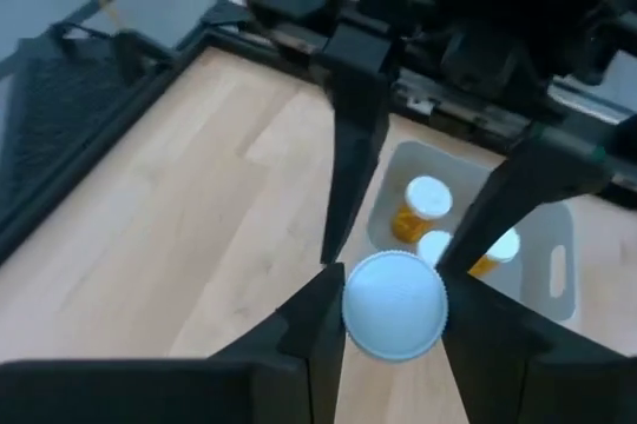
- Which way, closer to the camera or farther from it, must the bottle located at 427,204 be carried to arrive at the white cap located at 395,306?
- Closer.
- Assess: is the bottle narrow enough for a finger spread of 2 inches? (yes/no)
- Yes.
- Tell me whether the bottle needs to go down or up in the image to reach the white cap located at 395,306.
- Down.
